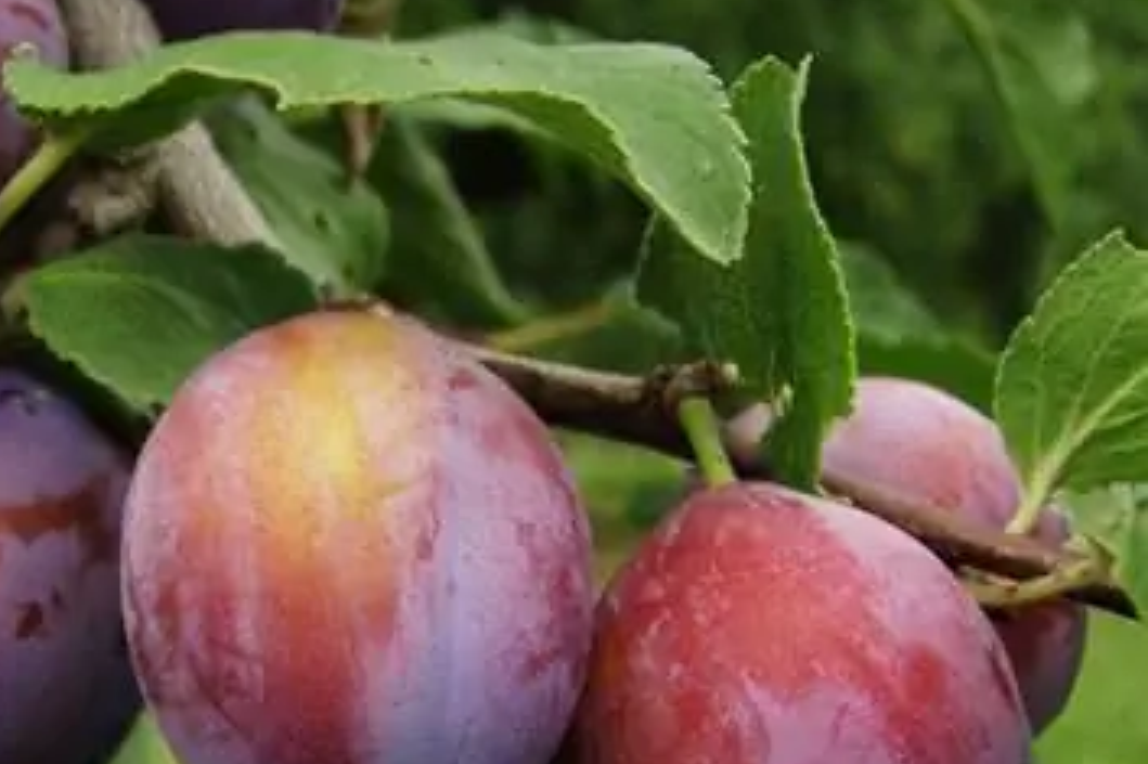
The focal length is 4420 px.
Input: Estimate the distance between the camera and the plum at (356, 596).
Options: 55.2 centimetres | 35.7 centimetres
Output: 35.7 centimetres
